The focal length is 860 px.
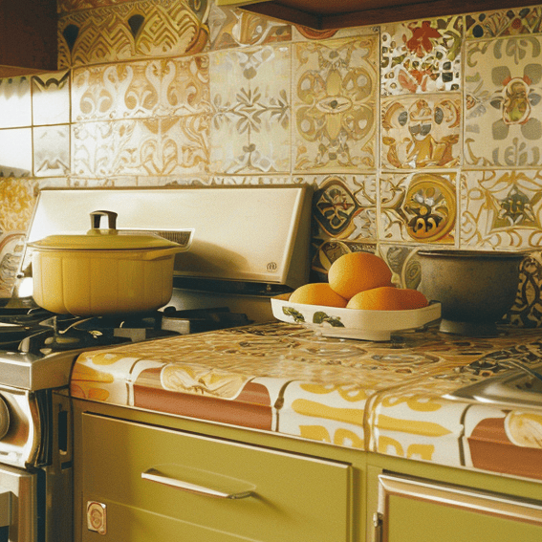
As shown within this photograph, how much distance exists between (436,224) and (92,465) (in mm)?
781

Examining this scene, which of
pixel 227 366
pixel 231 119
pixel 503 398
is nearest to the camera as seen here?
pixel 503 398

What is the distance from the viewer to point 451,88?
1.59m

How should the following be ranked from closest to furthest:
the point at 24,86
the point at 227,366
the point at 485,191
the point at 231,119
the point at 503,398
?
the point at 503,398 → the point at 227,366 → the point at 485,191 → the point at 231,119 → the point at 24,86

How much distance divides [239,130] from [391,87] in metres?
0.37

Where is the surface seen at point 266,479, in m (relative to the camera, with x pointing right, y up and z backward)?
(-0.01, -0.26, -1.06)

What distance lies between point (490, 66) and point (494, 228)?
0.95 feet

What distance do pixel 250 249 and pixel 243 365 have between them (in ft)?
2.03

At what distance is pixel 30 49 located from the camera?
2.16 m

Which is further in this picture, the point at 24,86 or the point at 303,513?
the point at 24,86

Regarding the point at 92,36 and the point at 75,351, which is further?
the point at 92,36

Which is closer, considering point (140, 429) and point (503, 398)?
point (503, 398)

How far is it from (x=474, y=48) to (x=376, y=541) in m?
0.95

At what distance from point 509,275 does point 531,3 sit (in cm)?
48

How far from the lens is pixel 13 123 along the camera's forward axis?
2.32 meters

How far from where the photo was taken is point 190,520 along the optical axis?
44.5 inches

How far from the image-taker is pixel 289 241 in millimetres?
1706

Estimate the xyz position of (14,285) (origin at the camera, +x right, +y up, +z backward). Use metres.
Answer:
(-0.62, -0.03, -2.08)

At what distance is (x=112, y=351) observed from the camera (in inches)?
49.0

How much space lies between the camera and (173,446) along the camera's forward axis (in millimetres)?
1147

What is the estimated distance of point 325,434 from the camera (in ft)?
3.32

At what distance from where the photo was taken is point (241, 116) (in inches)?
73.3

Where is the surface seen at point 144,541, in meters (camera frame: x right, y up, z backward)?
(-0.17, -0.37, -1.18)
